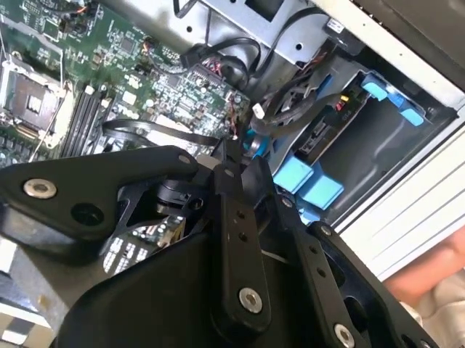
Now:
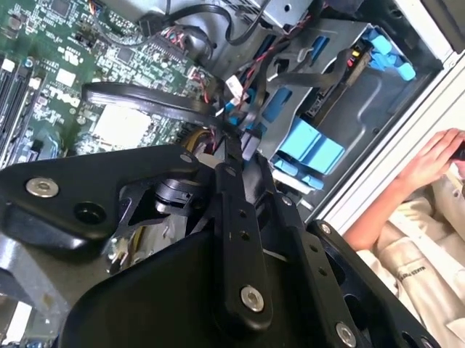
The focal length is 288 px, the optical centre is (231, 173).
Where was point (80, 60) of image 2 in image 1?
[139, 85]
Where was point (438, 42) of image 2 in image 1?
[446, 91]
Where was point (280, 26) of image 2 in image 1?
[293, 63]
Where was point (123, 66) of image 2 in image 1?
[172, 89]
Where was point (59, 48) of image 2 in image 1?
[125, 75]
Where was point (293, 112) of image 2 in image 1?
[288, 146]
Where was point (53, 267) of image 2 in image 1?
on the gripper
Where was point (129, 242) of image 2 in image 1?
[173, 234]
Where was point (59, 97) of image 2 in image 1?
[124, 112]
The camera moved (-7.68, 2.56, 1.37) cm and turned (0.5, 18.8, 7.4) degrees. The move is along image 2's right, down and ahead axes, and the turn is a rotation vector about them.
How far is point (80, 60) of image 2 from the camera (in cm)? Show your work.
In image 1: (139, 85)
Lens distortion: small
Without the rotation = (139, 85) rotated by (-0.5, -18.8, -7.4) degrees = (5, 93)
Shift in x = 5 - 80 = -75 px
Pixels from centre = 5 - 231 = -226 px
Depth = (focal length × move right - pixels from centre × move ahead) / shift = (288 × (-7.68) - (-226) × 1.37) / (-75) = (-2211.84 - (-309.62)) / (-75) = -1902.22 / (-75) = 25.4 cm
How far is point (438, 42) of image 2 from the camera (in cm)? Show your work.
In image 1: (446, 91)
Lens distortion: small
Without the rotation = (446, 91) rotated by (-0.5, -18.8, -7.4) degrees = (315, 89)
Shift in x = 315 - 438 = -123 px
Pixels from centre = 315 - 231 = 84 px
Depth = (focal length × move right - pixels from centre × move ahead) / shift = (288 × (-7.68) - 84 × 1.37) / (-123) = (-2211.84 - 115.08) / (-123) = -2326.92 / (-123) = 18.9 cm
